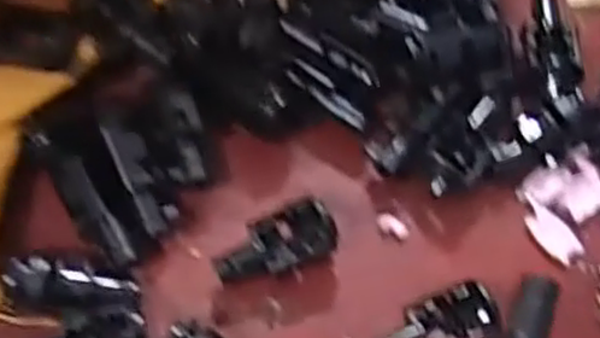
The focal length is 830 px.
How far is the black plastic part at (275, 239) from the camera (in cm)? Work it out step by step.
Opposite edges: (214, 267), (335, 220)
Real size ≈ 5.6 cm
Apparent size = sqrt((335 - 214)^2 + (267 - 220)^2) = 130 px
Distance from the camera = focal length * real size / apparent size = 830 * 5.6 / 130 = 35.8 cm
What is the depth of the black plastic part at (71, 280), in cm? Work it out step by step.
Opposite edges: (1, 281), (141, 291)
Real size ≈ 5.8 cm
Apparent size = sqrt((141 - 1)^2 + (291 - 281)^2) = 140 px
Distance from the camera = focal length * real size / apparent size = 830 * 5.8 / 140 = 34.4 cm
